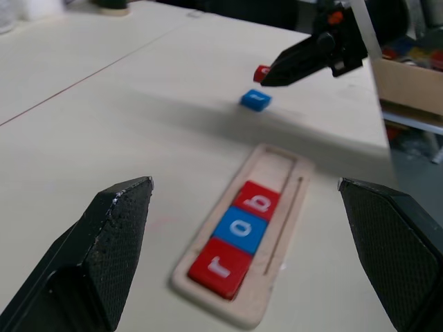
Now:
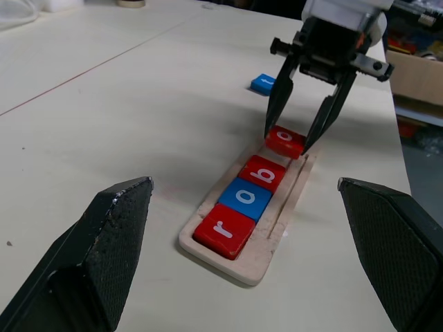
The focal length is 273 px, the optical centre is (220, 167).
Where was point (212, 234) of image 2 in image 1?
[208, 272]
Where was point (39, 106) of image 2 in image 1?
[18, 128]
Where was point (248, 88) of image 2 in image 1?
[239, 104]
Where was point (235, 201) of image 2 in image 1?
[230, 234]
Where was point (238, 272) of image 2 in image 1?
[236, 314]
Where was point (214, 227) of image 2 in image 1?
[210, 265]
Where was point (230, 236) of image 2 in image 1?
[227, 274]
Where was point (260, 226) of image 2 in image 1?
[257, 260]
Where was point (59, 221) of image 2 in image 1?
hidden
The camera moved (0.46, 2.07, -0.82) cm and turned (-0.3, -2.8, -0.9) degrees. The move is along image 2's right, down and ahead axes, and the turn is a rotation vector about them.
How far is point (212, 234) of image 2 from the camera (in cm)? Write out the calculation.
Match in image 1: (208, 272)
Lens distortion: small
With the camera's turn undone = (208, 272) rotated by (0.3, 2.8, 0.9) degrees = (220, 270)
Disparity in y = 270 - 234 = 36 px
Pixels from centre = 270 - 167 = 103 px
Depth = (focal length · move down - pixels from centre · move ahead) / disparity = (273 · 2.07 - 103 · (-0.82)) / 36 = (565.11 - (-84.46)) / 36 = 649.57 / 36 = 18.0 cm
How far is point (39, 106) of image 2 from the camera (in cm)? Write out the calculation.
Match in image 1: (18, 128)
Lens distortion: small
With the camera's turn undone = (18, 128) rotated by (0.3, 2.8, 0.9) degrees = (38, 125)
Disparity in y = 125 - 106 = 19 px
Pixels from centre = 125 - 167 = -42 px
Depth = (focal length · move down - pixels from centre · move ahead) / disparity = (273 · 2.07 - (-42) · (-0.82)) / 19 = (565.11 - 34.44) / 19 = 530.67 / 19 = 27.9 cm
